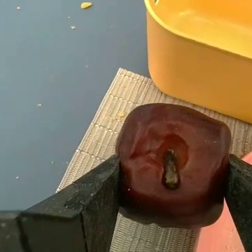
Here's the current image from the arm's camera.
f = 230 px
> Test: the dark red apple @ x=171, y=171 width greater than 2.8 inches?
Options: No | Yes
No
> Give the depth of the dark red apple @ x=171, y=171 relative to the camera.
Options: 3.7 inches | 2.1 inches | 11.9 inches | 6.7 inches
3.7 inches
